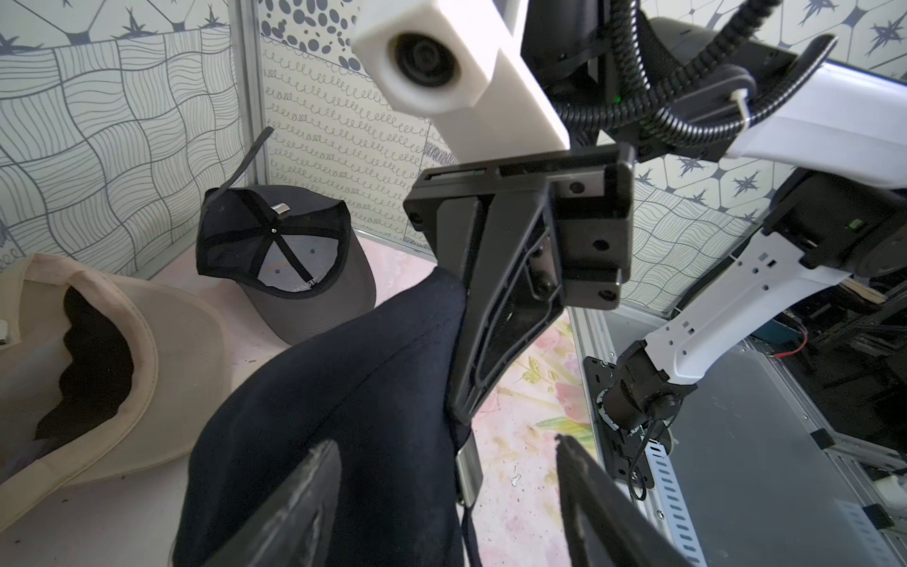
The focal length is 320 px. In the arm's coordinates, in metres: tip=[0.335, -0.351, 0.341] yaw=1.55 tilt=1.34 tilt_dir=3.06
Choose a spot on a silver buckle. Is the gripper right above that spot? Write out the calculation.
Silver buckle: pixel (470, 477)
Where the gripper would land: (442, 465)
Offset right in the image ≈ 0.015 m
Offset up in the image ≈ 0.004 m
Image right, in the arm's axes = (cos(yaw), sin(yaw)) = (cos(1.55), sin(1.55)) = (0.021, 1.000)
Image up, in the arm's axes = (-sin(yaw), cos(yaw)) = (-1.000, 0.021)
Move = offset right × image right + offset up × image up = 0.015 × (0.021, 1.000) + 0.004 × (-1.000, 0.021) = (-0.004, 0.015) m
Target = tip + move = (0.335, -0.351) + (-0.004, 0.015) = (0.331, -0.336) m
Distance to move = √((-0.004)² + 0.015²) = 0.016 m
Lined up (within 0.02 m)? 0.016 < 0.02, so yes
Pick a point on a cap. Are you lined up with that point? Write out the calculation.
Cap: pixel (115, 376)
Where the gripper would land: (442, 465)
Offset right in the image ≈ -0.294 m
Offset up in the image ≈ 0.153 m
Image right, in the arm's axes = (cos(yaw), sin(yaw)) = (cos(1.55), sin(1.55)) = (0.021, 1.000)
Image up, in the arm's axes = (-sin(yaw), cos(yaw)) = (-1.000, 0.021)
Move = offset right × image right + offset up × image up = -0.294 × (0.021, 1.000) + 0.153 × (-1.000, 0.021) = (-0.159, -0.291) m
Target = tip + move = (0.335, -0.351) + (-0.159, -0.291) = (0.176, -0.642) m
Distance to move = √((-0.159)² + (-0.291)²) = 0.332 m
Lined up (within 0.02 m)? 0.332 ≥ 0.02, so no
